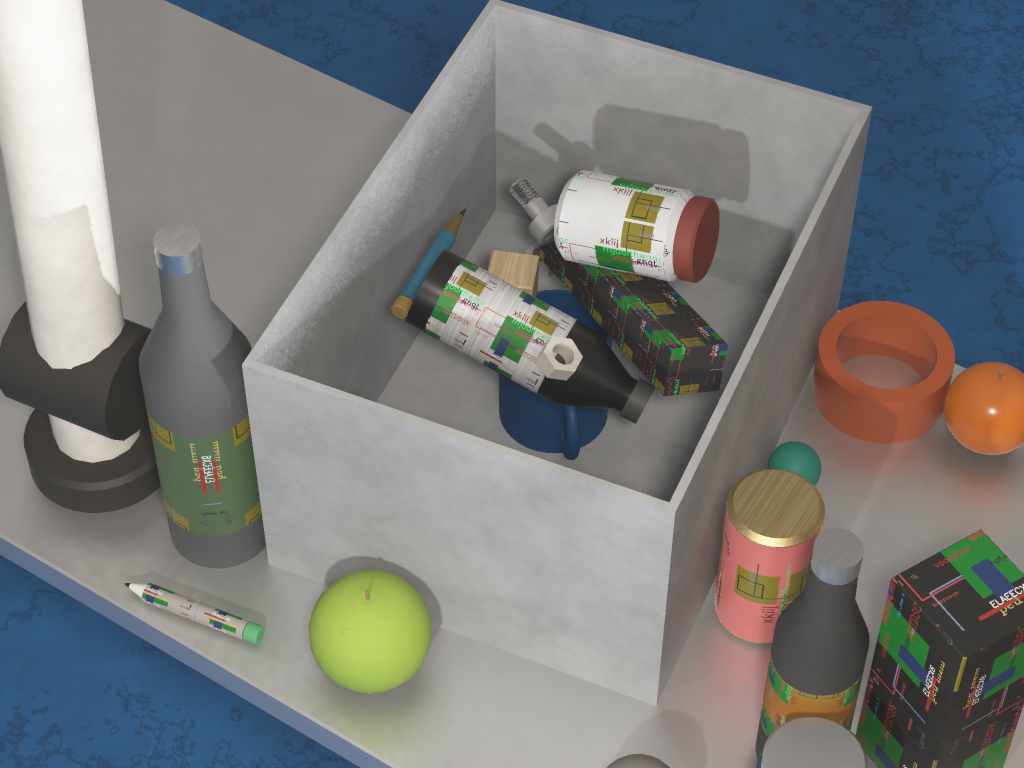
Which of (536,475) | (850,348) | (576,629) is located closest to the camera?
(536,475)

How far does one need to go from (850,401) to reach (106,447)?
1.803 ft

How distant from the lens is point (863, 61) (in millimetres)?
3008

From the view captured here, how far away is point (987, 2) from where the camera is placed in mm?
3088

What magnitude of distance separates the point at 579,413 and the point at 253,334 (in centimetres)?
28.3

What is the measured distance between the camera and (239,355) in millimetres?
1482

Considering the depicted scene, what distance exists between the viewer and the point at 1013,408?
1639 mm

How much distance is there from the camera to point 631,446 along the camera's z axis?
1685mm

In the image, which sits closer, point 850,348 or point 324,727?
point 324,727

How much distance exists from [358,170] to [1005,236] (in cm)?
118.0

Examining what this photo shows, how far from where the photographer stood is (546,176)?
1794 millimetres

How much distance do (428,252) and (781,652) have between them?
0.406 metres

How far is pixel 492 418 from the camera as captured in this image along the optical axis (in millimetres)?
1702

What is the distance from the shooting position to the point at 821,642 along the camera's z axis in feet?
4.531

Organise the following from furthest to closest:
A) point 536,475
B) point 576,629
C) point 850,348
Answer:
point 850,348, point 576,629, point 536,475

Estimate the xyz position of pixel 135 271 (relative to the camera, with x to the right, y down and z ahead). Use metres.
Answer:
(-0.304, -0.091, 1.805)

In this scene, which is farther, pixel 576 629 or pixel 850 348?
pixel 850 348

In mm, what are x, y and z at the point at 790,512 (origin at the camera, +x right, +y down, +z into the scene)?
(186, 86, 1496)

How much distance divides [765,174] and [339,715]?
520mm

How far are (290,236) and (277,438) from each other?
372 millimetres

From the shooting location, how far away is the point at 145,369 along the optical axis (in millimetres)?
1481

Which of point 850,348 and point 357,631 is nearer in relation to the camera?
point 357,631

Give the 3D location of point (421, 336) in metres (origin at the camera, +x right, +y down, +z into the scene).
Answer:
(-0.071, -0.037, 1.756)
